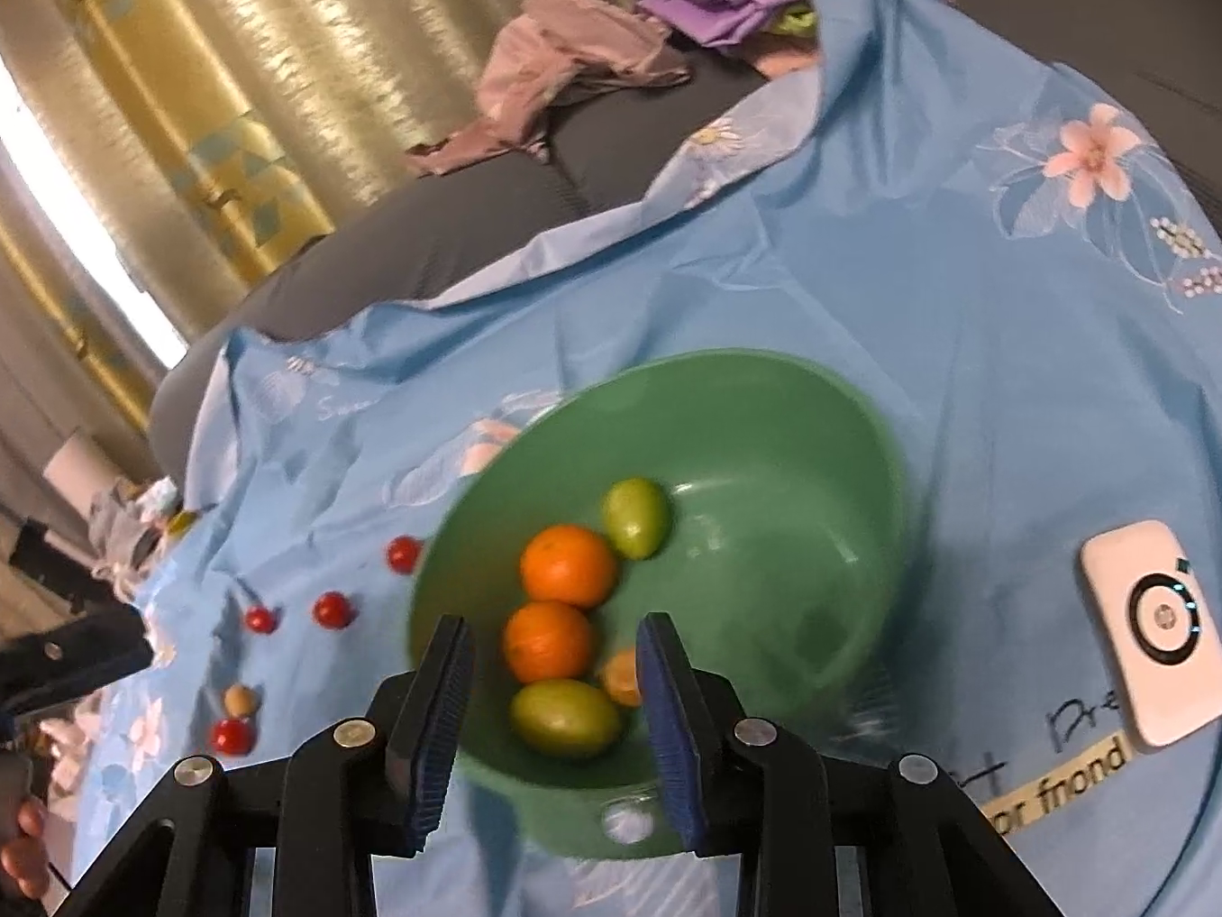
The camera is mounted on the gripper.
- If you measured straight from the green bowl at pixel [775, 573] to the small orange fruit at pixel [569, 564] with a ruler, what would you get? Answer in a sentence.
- distance from the green bowl at pixel [775, 573] to the small orange fruit at pixel [569, 564] is roughly 97 mm
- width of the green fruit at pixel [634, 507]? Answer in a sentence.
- Side to side, the width of the green fruit at pixel [634, 507] is about 35 mm.
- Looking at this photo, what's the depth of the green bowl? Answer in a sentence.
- Measured from the camera, the green bowl is 233 mm away.
